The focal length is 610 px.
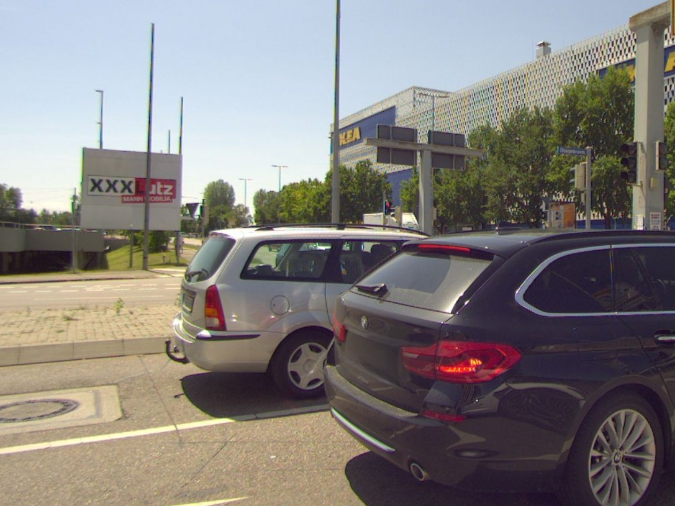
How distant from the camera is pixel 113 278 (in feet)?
77.5

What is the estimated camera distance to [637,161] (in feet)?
37.7

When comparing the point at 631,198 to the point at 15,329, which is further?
the point at 631,198

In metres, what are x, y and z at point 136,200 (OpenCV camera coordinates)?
(-10.95, -2.85, 36.24)

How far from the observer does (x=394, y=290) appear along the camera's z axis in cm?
316

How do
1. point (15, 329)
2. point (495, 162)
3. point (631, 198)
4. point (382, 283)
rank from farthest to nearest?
point (495, 162), point (631, 198), point (15, 329), point (382, 283)

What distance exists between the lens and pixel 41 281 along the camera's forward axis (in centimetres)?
2269

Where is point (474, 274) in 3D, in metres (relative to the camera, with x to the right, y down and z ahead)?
(0.68, 0.10, 2.97)

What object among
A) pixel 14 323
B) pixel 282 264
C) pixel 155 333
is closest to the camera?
pixel 282 264

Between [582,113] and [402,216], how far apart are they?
110 feet

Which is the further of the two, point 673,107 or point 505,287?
point 673,107

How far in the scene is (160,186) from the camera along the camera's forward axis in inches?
1439

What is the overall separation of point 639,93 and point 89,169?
30882 mm

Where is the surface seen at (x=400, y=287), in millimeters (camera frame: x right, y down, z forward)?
(335, 173, 3216)

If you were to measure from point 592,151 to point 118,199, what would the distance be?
46.5 meters

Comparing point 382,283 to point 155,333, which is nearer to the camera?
point 382,283

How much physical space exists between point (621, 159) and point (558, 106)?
56.9 metres

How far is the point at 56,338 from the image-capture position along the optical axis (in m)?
7.55

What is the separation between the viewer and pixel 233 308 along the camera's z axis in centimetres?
527

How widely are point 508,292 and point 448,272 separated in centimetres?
32

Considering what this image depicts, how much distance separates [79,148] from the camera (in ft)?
116

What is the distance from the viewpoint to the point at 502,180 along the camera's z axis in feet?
233

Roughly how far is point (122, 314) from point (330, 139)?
15.8m
